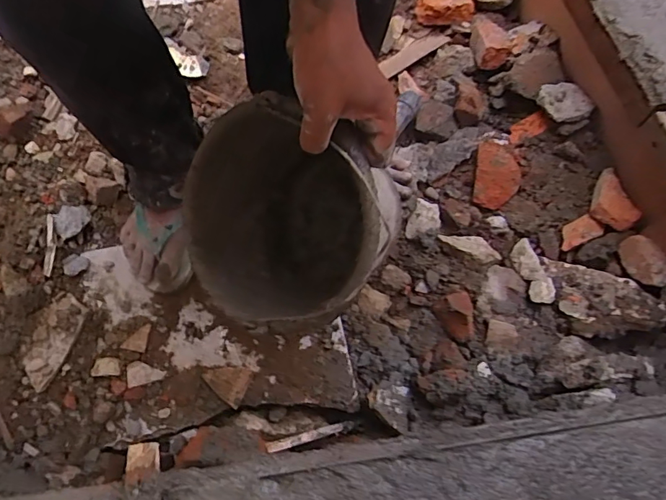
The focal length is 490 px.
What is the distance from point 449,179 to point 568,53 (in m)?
0.29

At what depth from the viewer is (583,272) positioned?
73.3 cm

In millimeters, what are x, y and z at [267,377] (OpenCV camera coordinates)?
(-93, 180, 689)

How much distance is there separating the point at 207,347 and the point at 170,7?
75.9 cm

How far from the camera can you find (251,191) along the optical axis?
587 millimetres

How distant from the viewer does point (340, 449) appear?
0.47 m

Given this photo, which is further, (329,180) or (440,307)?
(440,307)

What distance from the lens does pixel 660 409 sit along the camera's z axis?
488 millimetres

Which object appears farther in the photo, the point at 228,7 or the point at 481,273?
the point at 228,7

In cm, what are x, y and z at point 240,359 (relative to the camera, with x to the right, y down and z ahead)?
(-13.4, 15.8, 70.1)

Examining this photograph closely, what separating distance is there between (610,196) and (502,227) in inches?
5.90

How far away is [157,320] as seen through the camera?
71.9 centimetres

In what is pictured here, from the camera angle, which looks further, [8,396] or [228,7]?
[228,7]

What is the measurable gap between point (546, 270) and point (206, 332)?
0.51 meters

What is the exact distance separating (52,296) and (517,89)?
81.7 cm

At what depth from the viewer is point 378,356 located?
0.71 meters

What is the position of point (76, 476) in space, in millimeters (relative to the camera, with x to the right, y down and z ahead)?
(-334, 294, 613)

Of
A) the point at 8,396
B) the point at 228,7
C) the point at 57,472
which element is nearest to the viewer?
the point at 57,472

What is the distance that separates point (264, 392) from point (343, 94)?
0.44m

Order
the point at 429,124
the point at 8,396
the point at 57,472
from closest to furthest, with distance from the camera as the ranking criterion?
the point at 57,472, the point at 8,396, the point at 429,124

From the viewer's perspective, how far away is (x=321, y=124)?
1.307 ft

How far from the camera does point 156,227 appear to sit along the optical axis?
0.73 meters

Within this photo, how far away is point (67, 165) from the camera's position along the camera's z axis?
84.2 cm
